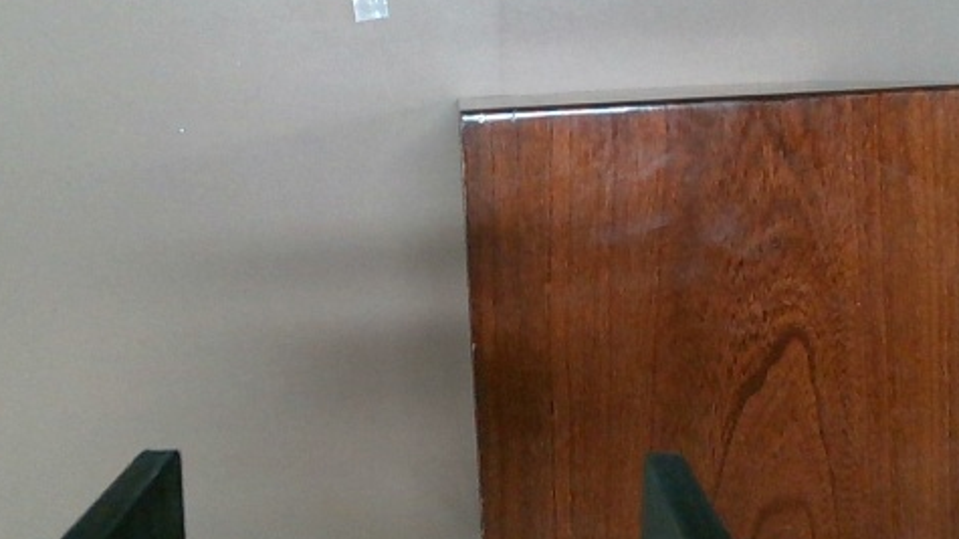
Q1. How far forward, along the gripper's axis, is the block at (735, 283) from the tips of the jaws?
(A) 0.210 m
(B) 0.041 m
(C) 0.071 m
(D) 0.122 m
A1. (A)

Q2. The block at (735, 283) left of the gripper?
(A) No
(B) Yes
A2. (A)

